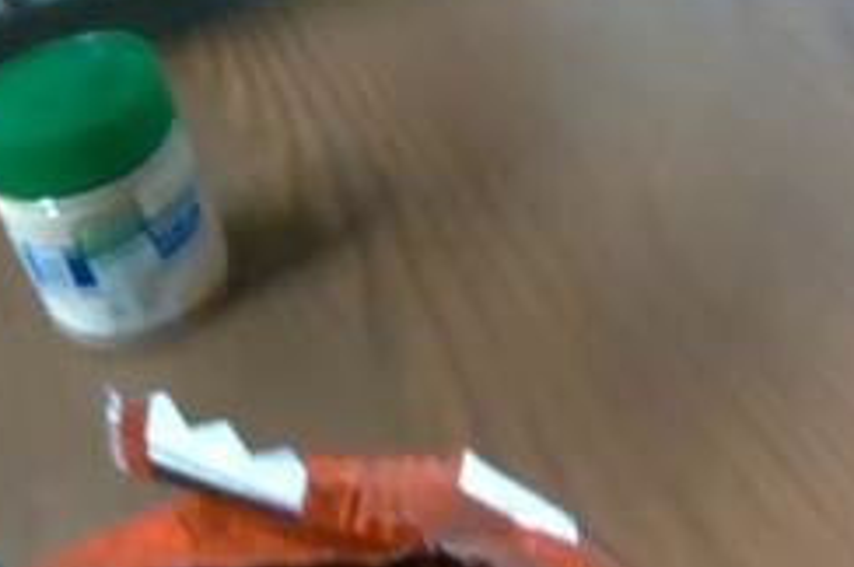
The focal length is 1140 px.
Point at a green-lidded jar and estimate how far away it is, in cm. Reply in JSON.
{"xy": [68, 120], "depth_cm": 34.0}
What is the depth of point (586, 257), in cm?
37.3
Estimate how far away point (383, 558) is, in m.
0.080
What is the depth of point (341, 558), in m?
0.080
